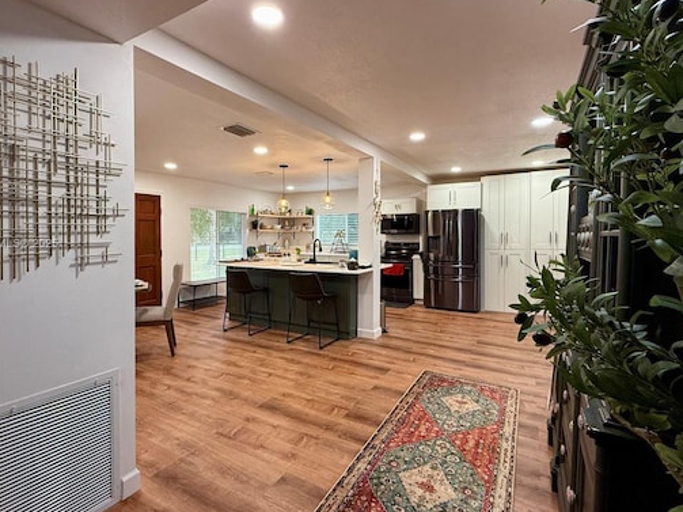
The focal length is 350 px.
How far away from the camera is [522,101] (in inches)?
122

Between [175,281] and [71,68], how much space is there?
9.21 ft

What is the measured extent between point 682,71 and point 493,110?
3.18 meters

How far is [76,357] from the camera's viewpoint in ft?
5.14

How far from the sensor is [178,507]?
1.76m

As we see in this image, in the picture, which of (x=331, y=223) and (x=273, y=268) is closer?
(x=273, y=268)

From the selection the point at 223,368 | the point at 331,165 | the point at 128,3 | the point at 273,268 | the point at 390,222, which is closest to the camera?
the point at 128,3

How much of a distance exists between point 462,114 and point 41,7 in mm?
3181

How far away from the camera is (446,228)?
6355mm

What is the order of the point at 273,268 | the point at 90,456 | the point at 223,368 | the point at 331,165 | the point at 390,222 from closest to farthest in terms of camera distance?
the point at 90,456
the point at 223,368
the point at 273,268
the point at 331,165
the point at 390,222

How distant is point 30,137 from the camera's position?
4.53ft

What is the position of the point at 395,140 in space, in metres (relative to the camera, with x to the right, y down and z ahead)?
(0.65, -1.43, 4.35)

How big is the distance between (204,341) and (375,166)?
317 cm

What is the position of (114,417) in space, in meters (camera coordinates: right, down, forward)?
(-1.14, 0.80, 1.72)

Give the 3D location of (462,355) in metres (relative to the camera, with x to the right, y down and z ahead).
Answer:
(1.34, 1.11, 4.14)

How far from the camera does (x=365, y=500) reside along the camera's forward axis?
1.85 meters

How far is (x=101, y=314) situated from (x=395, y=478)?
70.0 inches

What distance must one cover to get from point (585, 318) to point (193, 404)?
2883mm

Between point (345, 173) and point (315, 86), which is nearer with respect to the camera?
point (315, 86)

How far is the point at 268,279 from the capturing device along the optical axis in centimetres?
512

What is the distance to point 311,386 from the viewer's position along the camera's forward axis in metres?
3.20

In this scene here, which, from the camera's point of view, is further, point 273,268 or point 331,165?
point 331,165

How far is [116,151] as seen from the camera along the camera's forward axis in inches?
67.0
